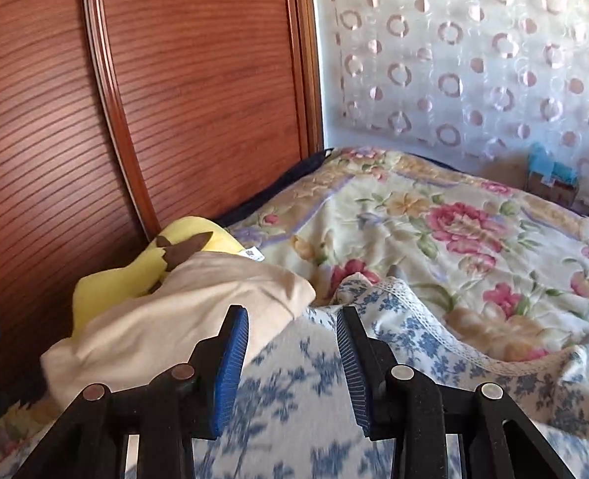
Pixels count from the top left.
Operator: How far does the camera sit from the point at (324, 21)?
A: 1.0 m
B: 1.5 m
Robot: B
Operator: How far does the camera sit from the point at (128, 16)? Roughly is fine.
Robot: 0.5 m
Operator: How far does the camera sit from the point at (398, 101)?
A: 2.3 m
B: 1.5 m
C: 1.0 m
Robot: B
